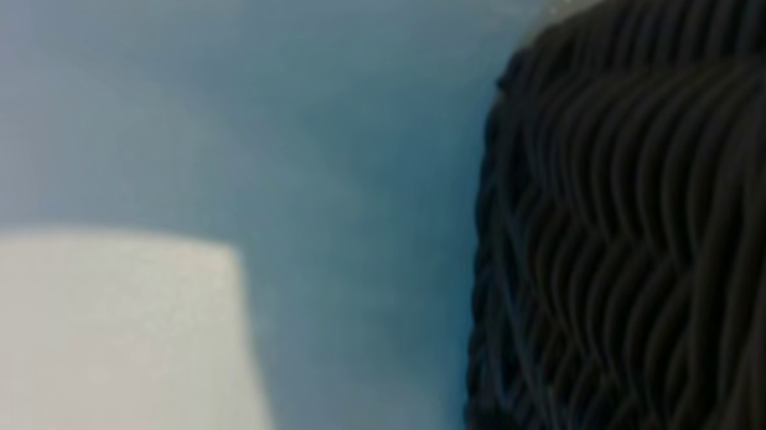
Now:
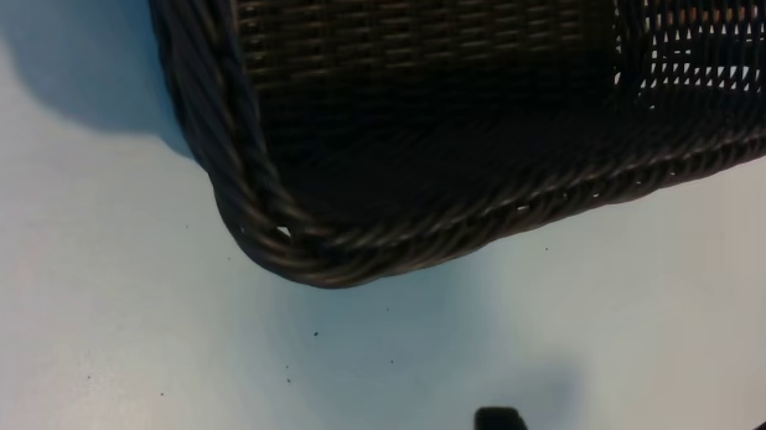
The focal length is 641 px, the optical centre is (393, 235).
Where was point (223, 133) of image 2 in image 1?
moved
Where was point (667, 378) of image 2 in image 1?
out of view
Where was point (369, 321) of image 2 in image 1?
out of view
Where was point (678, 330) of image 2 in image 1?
out of view
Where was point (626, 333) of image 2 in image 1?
out of view
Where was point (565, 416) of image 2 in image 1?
out of view
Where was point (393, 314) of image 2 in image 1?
out of view
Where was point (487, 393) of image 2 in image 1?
out of view
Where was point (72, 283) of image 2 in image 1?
out of view
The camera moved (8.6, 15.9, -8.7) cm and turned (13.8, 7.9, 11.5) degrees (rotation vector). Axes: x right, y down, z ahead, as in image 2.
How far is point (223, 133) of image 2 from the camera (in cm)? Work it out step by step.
Same point in image 1: it moved, so can't triangulate
Depth ≈ 10.7 cm
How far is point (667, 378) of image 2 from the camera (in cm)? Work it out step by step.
Same point in image 1: out of view, so can't triangulate
Depth ≈ 30.7 cm
